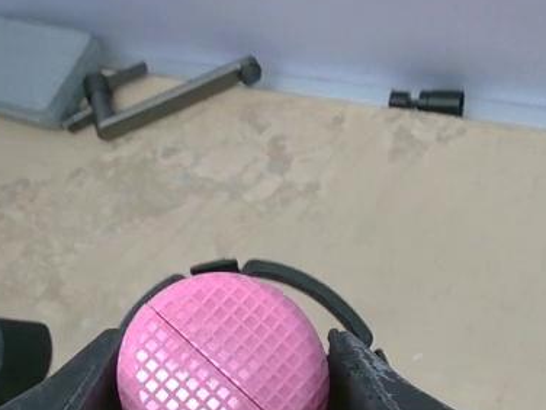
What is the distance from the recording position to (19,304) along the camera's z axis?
64.5cm

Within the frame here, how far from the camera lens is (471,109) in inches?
24.84

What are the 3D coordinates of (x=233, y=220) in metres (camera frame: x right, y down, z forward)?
(-0.041, 0.016, 0.630)

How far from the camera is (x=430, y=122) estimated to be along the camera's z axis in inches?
24.81

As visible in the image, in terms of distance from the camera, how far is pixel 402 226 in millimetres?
584

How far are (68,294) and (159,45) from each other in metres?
0.310

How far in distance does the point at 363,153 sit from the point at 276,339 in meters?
0.525

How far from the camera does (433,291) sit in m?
0.548

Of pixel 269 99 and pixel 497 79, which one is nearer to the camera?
pixel 497 79

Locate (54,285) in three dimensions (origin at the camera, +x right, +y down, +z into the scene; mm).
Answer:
(-230, 84, 645)

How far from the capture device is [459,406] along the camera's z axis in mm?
497

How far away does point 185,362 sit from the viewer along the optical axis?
114 mm

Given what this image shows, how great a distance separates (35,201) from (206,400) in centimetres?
64.9

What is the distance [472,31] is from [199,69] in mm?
306

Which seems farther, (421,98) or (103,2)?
(103,2)

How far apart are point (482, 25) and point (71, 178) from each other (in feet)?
1.469

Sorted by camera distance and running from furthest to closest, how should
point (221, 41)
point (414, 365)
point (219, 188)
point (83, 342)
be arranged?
point (221, 41) > point (219, 188) > point (83, 342) > point (414, 365)

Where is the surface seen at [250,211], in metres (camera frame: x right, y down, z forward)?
(-0.023, 0.007, 0.631)

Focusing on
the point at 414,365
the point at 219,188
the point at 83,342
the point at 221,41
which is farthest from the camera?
the point at 221,41

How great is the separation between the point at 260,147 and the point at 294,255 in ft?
0.429

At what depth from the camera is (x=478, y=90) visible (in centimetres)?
63.1

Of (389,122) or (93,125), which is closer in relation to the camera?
(389,122)

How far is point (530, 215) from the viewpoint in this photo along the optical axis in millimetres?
560
